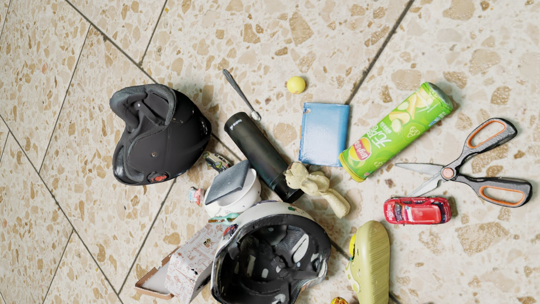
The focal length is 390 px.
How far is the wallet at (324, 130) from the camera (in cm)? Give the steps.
Edges: (327, 103), (320, 165)
Physical size across the view ≈ 13.2 cm
Apparent size = √((327 - 320)² + (165 - 103)²) = 62 px
Distance = focal length × physical size / apparent size = 390 × 13.2 / 62 = 83.0 cm
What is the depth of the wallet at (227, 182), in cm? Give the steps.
Edges: (247, 160), (205, 204)
Physical size across the view ≈ 14.6 cm
Apparent size = √((247 - 205)² + (204 - 160)²) = 61 px
Distance = focal length × physical size / apparent size = 390 × 14.6 / 61 = 93.3 cm
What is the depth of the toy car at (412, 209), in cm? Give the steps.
Edges: (383, 211), (450, 210)
Physical size across the view ≈ 12.2 cm
Apparent size = √((450 - 383)² + (211 - 210)²) = 67 px
Distance = focal length × physical size / apparent size = 390 × 12.2 / 67 = 71.0 cm
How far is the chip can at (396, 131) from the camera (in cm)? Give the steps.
Edges: (347, 173), (443, 91)
Physical size across the view ≈ 23.5 cm
Apparent size = √((443 - 347)² + (173 - 91)²) = 126 px
Distance = focal length × physical size / apparent size = 390 × 23.5 / 126 = 72.7 cm
